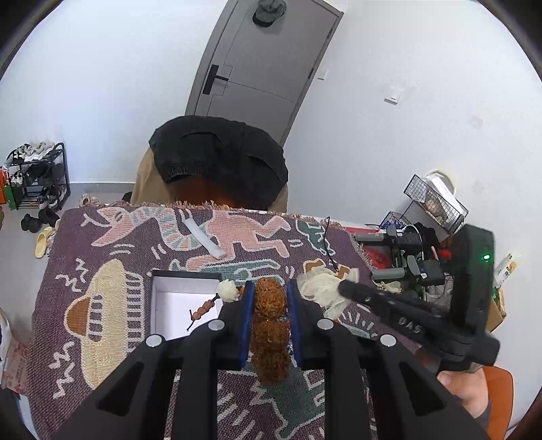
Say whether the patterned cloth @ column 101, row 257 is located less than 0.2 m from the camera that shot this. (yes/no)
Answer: No
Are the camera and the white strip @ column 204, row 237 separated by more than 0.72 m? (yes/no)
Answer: No
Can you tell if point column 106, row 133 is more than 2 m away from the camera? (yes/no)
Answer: No
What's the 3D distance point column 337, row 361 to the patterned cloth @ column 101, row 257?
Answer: 0.397 m
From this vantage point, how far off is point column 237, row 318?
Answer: 0.086 m
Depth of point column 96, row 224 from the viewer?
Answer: 0.315 m
